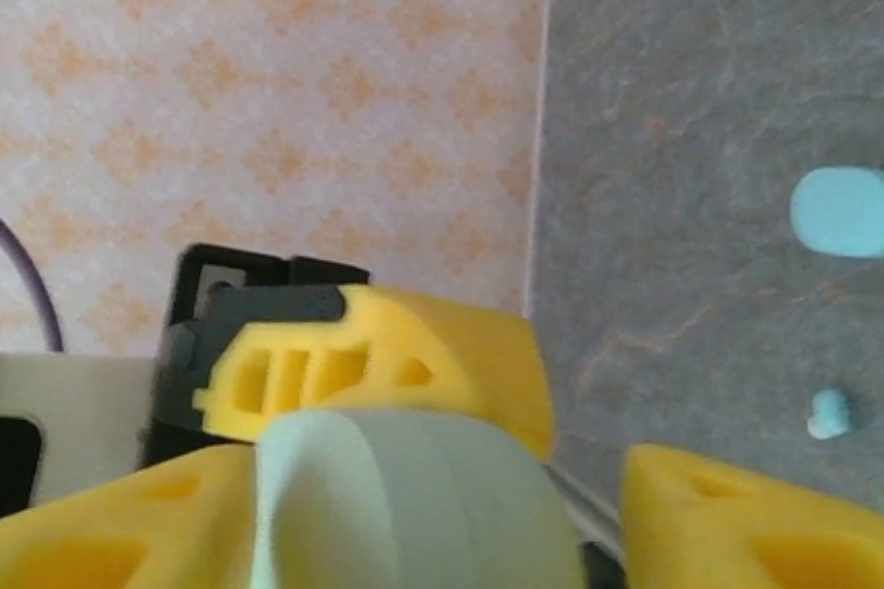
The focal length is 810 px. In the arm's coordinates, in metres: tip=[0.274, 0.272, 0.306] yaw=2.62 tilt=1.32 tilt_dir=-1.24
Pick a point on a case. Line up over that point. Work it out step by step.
Case: at (414, 546)
Where the gripper would land: (445, 483)
Error right in the image ≈ 0.015 m (as if seen from straight overhead; perspective puts the point's pixel left of the landing spot)
Error up in the image ≈ -0.004 m
Image right, in the arm's axes = (cos(yaw), sin(yaw)) = (cos(2.62), sin(2.62)) = (-0.867, 0.498)
Image up, in the arm's axes = (-sin(yaw), cos(yaw)) = (-0.498, -0.867)
Move = error right · image right + error up · image up = 0.015 · (-0.867, 0.498) + (-0.004) · (-0.498, -0.867) = (-0.011, 0.011) m
New position = tip + move = (0.274, 0.272) + (-0.011, 0.011) = (0.263, 0.283) m
Length of the move = √((-0.011)² + 0.011²) = 0.016 m
Already lined up (within 0.02 m)? 0.016 < 0.02, so yes
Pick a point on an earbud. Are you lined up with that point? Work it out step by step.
Earbud: at (829, 412)
Where the gripper would land: (445, 483)
Error right in the image ≈ -0.226 m (as if seen from straight overhead; perspective puts the point's pixel right of the landing spot)
Error up in the image ≈ -0.006 m (as if seen from straight overhead; perspective puts the point's pixel above the landing spot)
Image right, in the arm's axes = (cos(yaw), sin(yaw)) = (cos(2.62), sin(2.62)) = (-0.867, 0.498)
Image up, in the arm's axes = (-sin(yaw), cos(yaw)) = (-0.498, -0.867)
Move = error right · image right + error up · image up = -0.226 · (-0.867, 0.498) + (-0.006) · (-0.498, -0.867) = (0.199, -0.107) m
New position = tip + move = (0.274, 0.272) + (0.199, -0.107) = (0.473, 0.165) m
Length of the move = √(0.199² + (-0.107)²) = 0.226 m
Lined up (within 0.02 m)? 0.226 ≥ 0.02, so no
